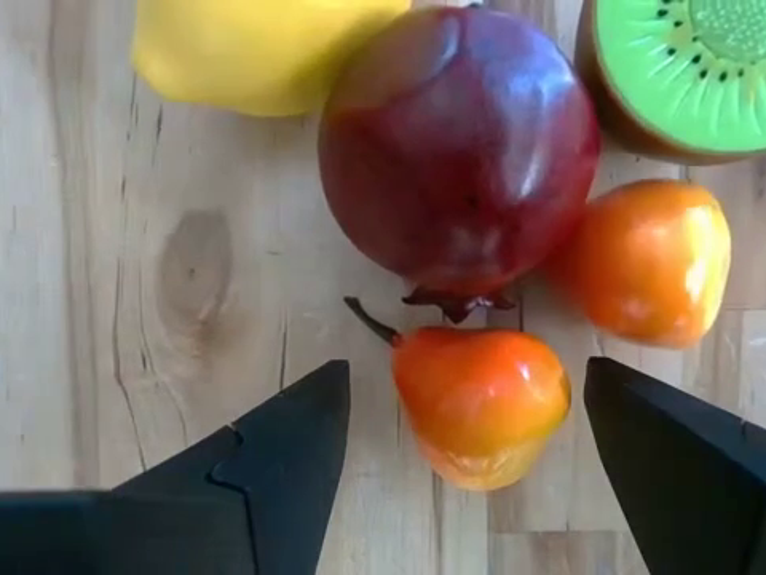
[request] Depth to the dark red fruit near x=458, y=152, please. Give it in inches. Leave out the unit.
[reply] 2.9
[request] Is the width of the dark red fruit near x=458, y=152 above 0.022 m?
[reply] yes
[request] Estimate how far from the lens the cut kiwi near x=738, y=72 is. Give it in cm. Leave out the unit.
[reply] 8.4
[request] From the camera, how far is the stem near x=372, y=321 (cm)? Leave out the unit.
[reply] 11.6
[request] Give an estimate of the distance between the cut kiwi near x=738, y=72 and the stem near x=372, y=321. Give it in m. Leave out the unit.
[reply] 0.083
